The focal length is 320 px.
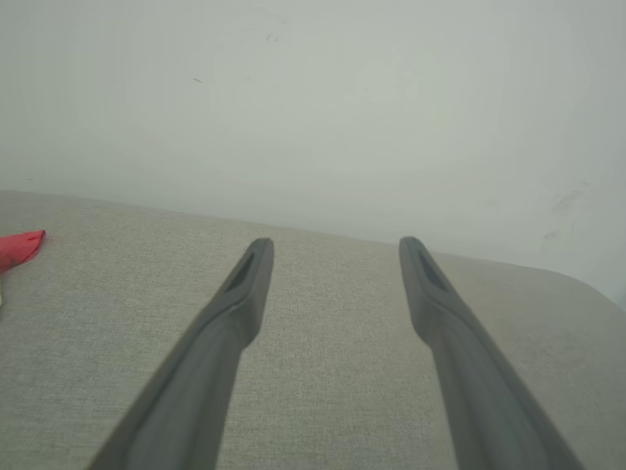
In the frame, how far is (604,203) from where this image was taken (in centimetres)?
70.3

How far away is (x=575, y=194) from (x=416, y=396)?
717 millimetres

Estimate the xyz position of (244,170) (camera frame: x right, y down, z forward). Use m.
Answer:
(-0.123, -0.119, 0.599)

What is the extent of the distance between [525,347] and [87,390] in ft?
1.371

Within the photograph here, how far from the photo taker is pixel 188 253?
0.379 metres

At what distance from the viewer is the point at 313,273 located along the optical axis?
38.9cm

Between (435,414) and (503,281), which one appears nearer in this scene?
(435,414)

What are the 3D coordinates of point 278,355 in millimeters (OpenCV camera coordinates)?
(-28, 102, 277)

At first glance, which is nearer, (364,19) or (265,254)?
(265,254)

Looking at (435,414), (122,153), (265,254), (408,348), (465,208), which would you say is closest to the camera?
(265,254)

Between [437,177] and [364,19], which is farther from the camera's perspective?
[437,177]

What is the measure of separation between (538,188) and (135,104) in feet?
2.685

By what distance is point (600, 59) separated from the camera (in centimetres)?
53.7

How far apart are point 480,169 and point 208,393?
2.306 feet

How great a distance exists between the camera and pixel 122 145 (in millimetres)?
564

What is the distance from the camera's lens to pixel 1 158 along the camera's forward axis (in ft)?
1.840

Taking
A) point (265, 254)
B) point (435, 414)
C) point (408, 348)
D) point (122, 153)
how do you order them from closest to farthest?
point (265, 254) < point (435, 414) < point (408, 348) < point (122, 153)

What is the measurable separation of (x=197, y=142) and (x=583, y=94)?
0.760 meters

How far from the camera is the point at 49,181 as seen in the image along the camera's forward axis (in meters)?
0.584

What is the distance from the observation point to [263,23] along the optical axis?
19.28 inches

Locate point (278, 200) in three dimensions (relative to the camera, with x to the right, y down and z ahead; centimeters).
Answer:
(-6.6, -6.8, 63.3)

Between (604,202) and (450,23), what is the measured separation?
1.978 ft

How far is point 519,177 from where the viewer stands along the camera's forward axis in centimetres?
65.1
